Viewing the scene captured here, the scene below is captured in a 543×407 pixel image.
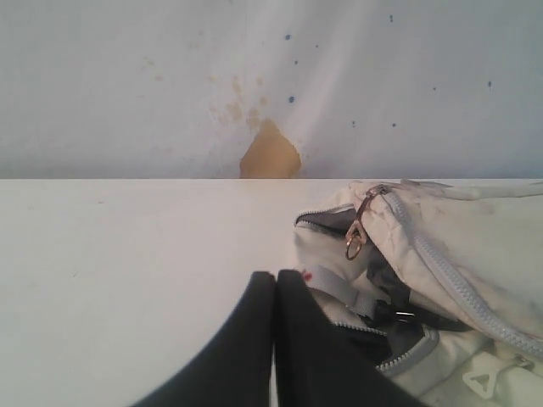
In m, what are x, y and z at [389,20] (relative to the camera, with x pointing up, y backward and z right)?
(0.270, -0.693, 0.197)

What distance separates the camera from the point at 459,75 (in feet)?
2.42

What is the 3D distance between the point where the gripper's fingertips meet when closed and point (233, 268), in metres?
0.40

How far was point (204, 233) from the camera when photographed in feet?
1.92

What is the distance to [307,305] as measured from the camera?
9.4cm

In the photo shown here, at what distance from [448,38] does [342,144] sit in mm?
249

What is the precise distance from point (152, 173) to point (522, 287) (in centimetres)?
63.6

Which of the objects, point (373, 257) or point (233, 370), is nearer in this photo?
point (233, 370)

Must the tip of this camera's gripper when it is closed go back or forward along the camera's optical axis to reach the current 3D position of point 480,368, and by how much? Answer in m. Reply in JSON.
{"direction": "forward", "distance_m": 0.186}

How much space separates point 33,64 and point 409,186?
24.79 inches

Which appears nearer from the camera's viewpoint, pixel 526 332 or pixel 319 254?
pixel 526 332

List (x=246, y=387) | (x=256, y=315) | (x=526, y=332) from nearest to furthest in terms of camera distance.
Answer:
(x=246, y=387), (x=256, y=315), (x=526, y=332)

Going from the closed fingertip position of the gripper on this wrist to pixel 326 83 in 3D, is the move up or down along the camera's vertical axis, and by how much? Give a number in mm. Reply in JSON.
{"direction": "up", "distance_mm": 210}

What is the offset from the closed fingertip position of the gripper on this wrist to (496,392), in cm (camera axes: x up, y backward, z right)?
(-11.1, -17.0, 15.4)

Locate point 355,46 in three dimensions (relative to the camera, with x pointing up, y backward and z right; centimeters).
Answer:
(23.4, -70.9, 14.5)

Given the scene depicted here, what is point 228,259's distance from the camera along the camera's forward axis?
0.52 metres

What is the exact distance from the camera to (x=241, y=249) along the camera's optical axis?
545mm

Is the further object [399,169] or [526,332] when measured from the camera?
[399,169]

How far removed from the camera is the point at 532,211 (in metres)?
0.40

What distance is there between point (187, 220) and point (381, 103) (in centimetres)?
40.4

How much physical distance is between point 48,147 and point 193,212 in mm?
325

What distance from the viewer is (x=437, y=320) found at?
1.138 ft

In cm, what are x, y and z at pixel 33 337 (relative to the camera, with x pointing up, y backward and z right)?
(-14.5, -40.0, -22.4)

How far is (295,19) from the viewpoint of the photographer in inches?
27.01

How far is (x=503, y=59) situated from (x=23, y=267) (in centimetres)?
79.7

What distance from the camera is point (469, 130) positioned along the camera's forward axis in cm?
78.5

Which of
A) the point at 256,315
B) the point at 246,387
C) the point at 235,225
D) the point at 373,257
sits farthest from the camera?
the point at 235,225
